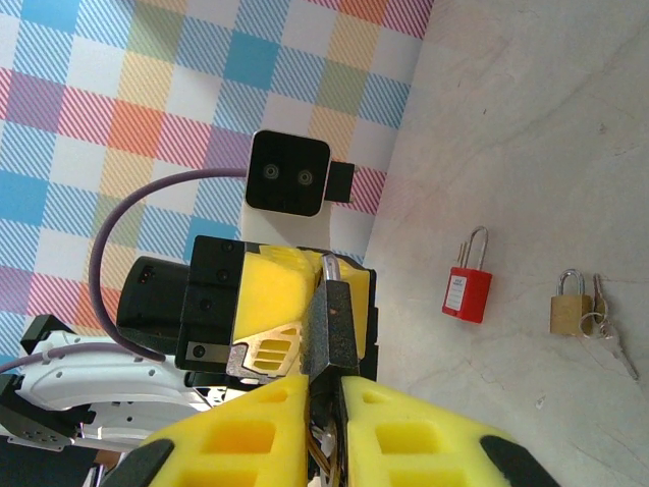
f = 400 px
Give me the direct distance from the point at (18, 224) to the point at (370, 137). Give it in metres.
Straight line: 0.681 meters.

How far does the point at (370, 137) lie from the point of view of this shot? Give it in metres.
Somewhere near 0.785 meters.

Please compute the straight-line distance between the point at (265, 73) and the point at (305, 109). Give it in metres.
Just about 0.097 meters.

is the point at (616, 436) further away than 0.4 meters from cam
Nope

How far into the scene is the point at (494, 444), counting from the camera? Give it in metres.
Close to 0.061 meters.

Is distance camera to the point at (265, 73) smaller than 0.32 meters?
Nope

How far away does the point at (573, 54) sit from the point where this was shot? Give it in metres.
It's roughly 0.315 meters from the lens.

